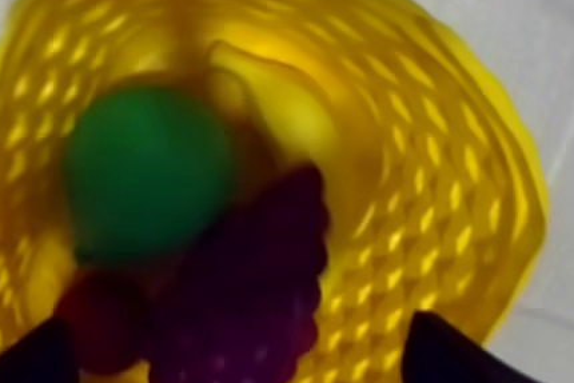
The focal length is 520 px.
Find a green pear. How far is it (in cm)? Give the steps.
Position in the image: (147, 167)
Edges: (135, 85), (163, 253)
Size in pixels = sqrt((163 - 135)^2 + (253 - 85)^2) = 170 px
Physical size: about 6.0 cm
Depth = focal length * physical size / size in pixels = 520 * 6.0 / 170 = 18.4 cm
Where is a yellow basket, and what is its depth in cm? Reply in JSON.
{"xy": [453, 155], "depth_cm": 19.0}
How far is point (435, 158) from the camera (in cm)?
20.2
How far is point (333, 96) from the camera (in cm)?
21.8
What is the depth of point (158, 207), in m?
0.175
